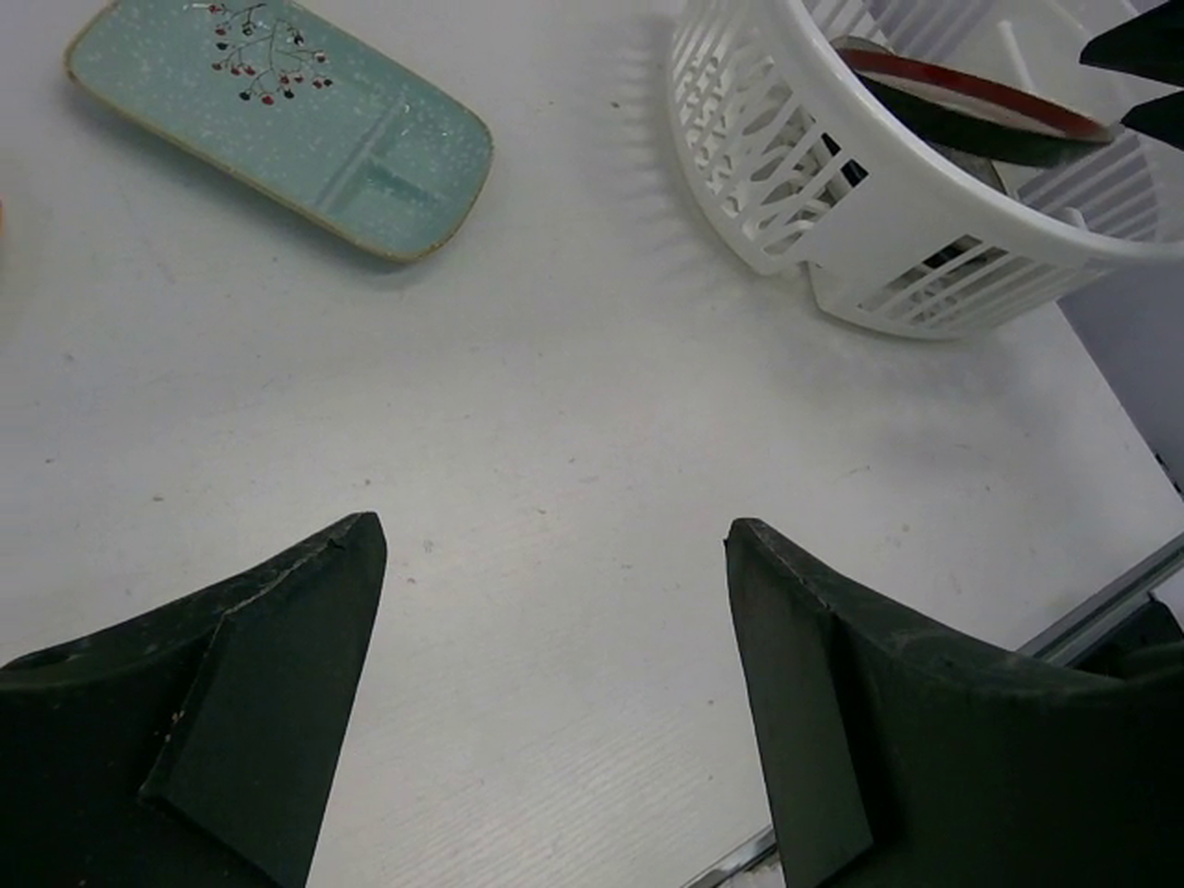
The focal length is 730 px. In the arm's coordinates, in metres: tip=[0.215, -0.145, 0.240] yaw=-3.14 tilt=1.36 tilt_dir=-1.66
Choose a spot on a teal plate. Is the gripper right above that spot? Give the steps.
Teal plate: pixel (265, 91)
Where the gripper would land: (376, 684)
Offset right in the image: about -0.110 m
Offset up in the image: about 0.324 m
Image right, in the arm's axes = (cos(yaw), sin(yaw)) = (cos(-3.14), sin(-3.14)) = (-1.000, -0.002)
Image up, in the arm's axes = (-sin(yaw), cos(yaw)) = (0.002, -1.000)
Move = offset right * image right + offset up * image up = -0.110 * (-1.000, -0.002) + 0.324 * (0.002, -1.000) = (0.111, -0.324) m
Goal = tip + move = (0.215, -0.145) + (0.111, -0.324) = (0.326, -0.469) m
Length of the move = sqrt(0.111^2 + (-0.324)^2) = 0.342 m
Lined up (within 0.02 m)? 0.342 >= 0.02, so no
